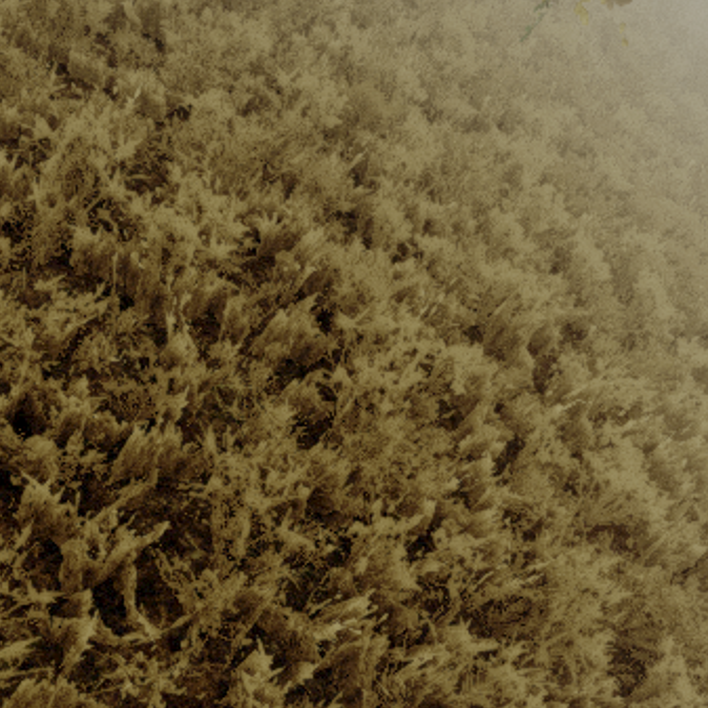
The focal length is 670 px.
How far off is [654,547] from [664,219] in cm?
471

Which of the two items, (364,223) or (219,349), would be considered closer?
(219,349)

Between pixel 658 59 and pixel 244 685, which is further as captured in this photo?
pixel 658 59

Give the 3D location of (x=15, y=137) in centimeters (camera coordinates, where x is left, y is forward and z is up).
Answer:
(215, 435, 139)

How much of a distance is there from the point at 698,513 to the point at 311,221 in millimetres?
3377

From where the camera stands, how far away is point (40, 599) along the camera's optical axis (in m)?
2.50

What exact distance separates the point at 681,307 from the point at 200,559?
5.68 meters

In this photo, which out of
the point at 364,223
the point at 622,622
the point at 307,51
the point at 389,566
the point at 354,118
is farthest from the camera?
the point at 354,118

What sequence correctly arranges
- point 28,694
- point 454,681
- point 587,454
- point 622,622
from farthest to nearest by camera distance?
point 587,454 → point 622,622 → point 454,681 → point 28,694

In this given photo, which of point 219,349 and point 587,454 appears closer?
point 219,349

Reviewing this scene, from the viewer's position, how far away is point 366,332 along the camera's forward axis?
13.0 ft

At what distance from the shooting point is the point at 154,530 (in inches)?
119

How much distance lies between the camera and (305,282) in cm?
463

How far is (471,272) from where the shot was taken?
5.09m

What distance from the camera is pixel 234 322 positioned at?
162 inches

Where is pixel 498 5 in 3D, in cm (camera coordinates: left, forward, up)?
(-228, 1016, 547)

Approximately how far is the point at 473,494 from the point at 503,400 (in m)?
0.84

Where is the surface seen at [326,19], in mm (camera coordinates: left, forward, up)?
(275, 6996, 3555)

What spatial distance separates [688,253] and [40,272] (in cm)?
595

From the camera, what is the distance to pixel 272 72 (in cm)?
590

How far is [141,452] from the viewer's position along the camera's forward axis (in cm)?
319

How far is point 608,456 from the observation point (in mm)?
4465

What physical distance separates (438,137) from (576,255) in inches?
74.8
